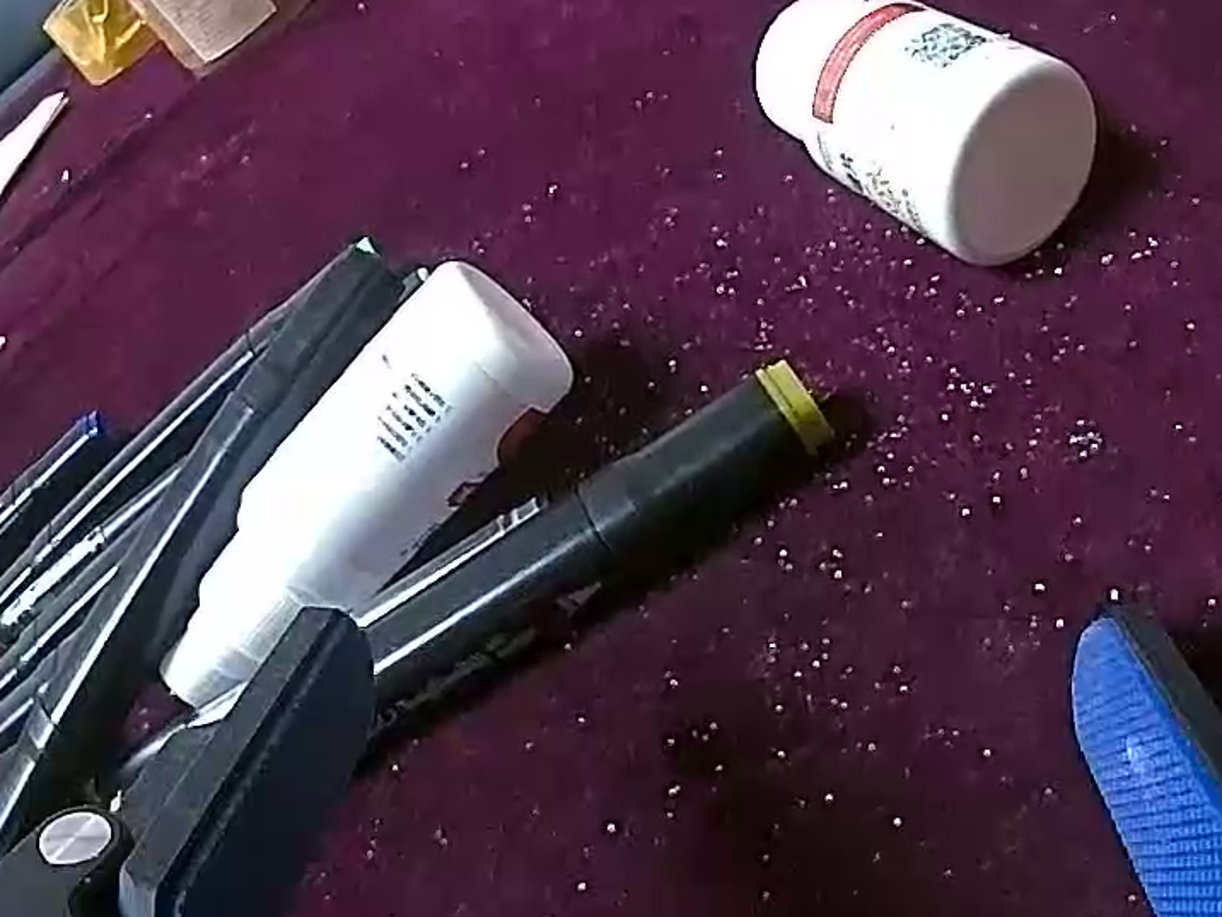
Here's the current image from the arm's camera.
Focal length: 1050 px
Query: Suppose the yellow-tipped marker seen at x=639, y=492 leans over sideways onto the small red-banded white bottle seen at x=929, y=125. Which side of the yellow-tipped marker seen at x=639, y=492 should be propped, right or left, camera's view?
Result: right
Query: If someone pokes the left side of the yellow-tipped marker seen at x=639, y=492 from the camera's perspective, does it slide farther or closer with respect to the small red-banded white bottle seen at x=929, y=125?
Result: closer
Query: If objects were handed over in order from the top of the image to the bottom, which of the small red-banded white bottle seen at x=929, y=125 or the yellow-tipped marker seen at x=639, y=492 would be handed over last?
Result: the yellow-tipped marker
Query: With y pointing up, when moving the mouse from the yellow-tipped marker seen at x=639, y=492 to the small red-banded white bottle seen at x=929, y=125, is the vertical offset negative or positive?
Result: positive
